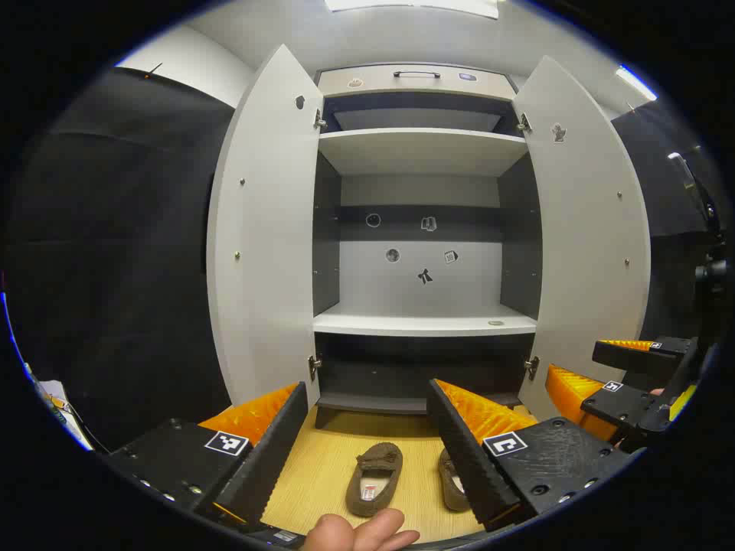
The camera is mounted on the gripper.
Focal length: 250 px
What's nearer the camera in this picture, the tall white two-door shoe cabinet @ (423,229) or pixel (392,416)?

pixel (392,416)

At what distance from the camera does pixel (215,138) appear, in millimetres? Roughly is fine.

approximately 711 millimeters

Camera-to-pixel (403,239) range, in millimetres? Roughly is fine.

approximately 670 millimeters

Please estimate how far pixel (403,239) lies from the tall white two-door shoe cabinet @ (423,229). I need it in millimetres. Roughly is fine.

approximately 68 millimeters

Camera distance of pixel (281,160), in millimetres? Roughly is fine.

approximately 313 millimeters

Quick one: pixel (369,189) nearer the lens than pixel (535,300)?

no

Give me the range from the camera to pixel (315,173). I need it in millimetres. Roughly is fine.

approximately 480 millimeters

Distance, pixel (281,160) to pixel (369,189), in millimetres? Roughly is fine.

approximately 398 millimeters

